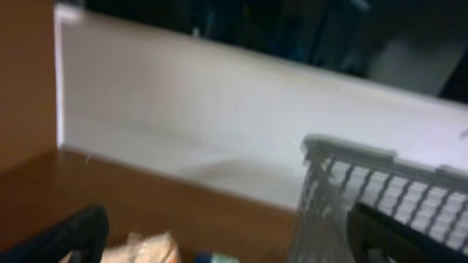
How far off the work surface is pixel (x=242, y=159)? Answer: Around 4.4 inches.
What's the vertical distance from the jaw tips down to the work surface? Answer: Around 13.1 inches.
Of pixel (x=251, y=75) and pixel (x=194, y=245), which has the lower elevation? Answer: Pixel (x=194, y=245).
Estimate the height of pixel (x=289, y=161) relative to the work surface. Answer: Around 5.6 inches.
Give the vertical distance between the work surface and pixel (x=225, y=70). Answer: Around 13.0 inches.
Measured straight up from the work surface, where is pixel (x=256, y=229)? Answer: Around 0.0 inches.
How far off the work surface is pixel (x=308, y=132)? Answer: Around 9.2 inches.
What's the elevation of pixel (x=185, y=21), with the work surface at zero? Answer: Around 16.5 inches.
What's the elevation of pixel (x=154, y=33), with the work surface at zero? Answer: Around 14.7 inches.
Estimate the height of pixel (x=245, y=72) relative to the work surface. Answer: Around 13.4 inches.
